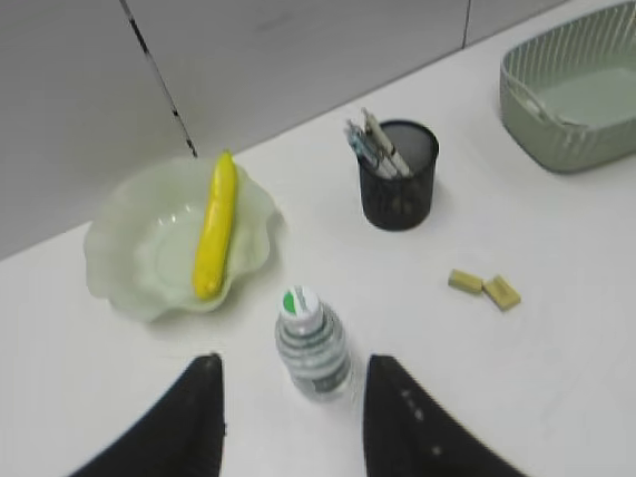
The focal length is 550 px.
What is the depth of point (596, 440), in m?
0.47
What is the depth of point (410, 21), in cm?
66.7
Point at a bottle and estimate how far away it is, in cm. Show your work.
Location: (314, 346)
Edge pixels: (280, 357), (342, 326)
Span in the image = sqrt((342 - 280)^2 + (357 - 326)^2) = 69 px
Physical span: about 5.6 cm
Depth = focal length * physical span / span in the image = 550 * 5.6 / 69 = 44.6 cm
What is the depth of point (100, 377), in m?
0.58
